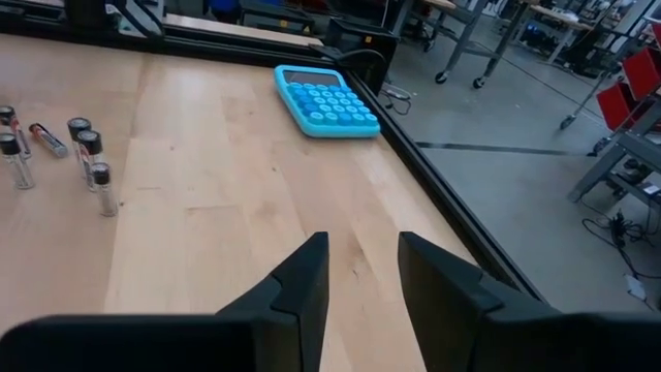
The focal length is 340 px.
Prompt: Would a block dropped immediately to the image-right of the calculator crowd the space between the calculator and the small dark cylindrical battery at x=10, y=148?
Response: No

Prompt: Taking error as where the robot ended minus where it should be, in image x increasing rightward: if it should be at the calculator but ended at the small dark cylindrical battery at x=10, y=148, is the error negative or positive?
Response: Negative

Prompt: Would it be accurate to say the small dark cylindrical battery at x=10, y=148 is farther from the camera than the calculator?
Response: No

